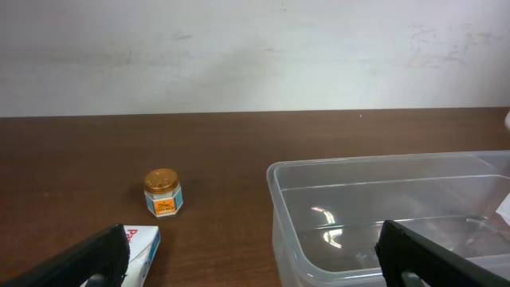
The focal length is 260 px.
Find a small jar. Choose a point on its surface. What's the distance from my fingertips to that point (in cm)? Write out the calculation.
Where the fingertips would meet: at (253, 235), depth ≈ 9.5 cm
Small jar: at (163, 192), depth ≈ 30.5 cm
Ahead = object depth - fingertip depth = 30.5 - 9.5 = 21.0 cm
Right of the fingertips ≈ -10.8 cm
Down from the fingertips ≈ 2.3 cm
Straight-line distance = √(ahead² + right² + down²) = √(21.0² + (-10.8)² + 2.3²) = 23.7 cm
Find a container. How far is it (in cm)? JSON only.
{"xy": [438, 191], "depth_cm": 33.0}
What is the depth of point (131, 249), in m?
0.25
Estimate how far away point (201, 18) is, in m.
0.52
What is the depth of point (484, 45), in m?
0.65
